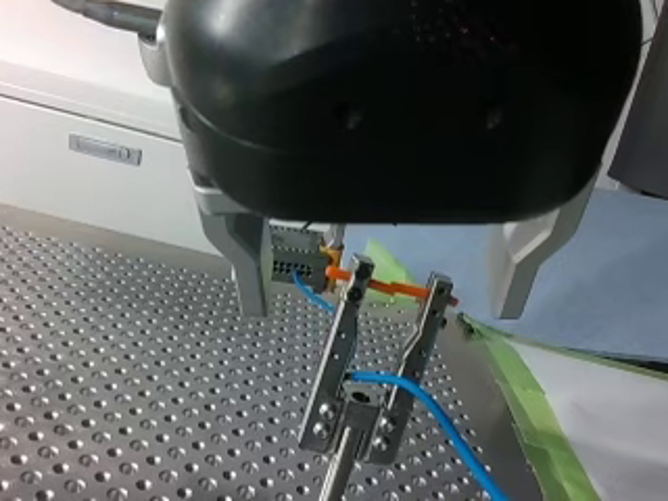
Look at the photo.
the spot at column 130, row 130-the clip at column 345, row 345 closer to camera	clip at column 345, row 345
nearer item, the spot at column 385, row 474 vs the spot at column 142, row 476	spot at column 142, row 476
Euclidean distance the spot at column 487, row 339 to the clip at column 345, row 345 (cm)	48
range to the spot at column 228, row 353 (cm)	46
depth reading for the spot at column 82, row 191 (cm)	108
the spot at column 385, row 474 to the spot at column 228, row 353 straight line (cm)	15
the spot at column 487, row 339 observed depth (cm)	64
